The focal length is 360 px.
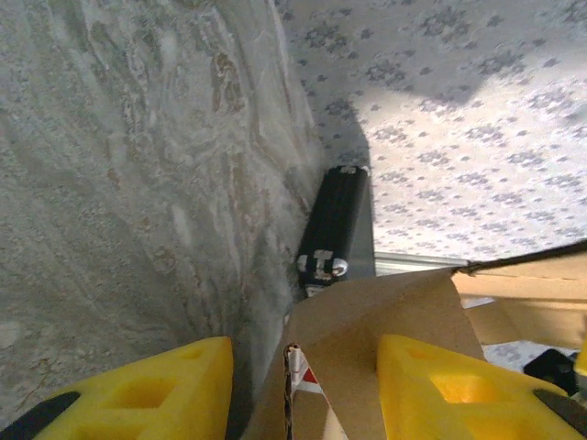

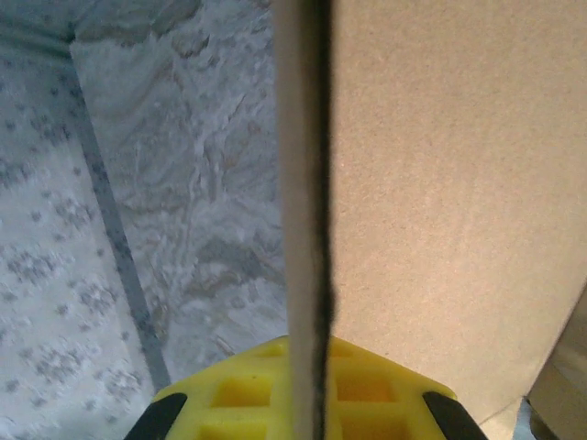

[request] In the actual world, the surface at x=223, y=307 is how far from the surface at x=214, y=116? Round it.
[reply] 0.21 meters.
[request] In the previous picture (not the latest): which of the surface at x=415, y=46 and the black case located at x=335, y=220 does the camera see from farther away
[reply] The black case located at x=335, y=220.
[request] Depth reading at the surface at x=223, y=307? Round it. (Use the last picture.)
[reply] 0.40 meters.
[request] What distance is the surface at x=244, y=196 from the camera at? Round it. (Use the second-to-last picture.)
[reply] 0.32 meters.
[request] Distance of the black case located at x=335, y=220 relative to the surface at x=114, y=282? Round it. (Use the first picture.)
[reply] 0.34 meters.
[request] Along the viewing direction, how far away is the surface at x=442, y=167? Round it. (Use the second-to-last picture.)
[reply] 0.59 meters.
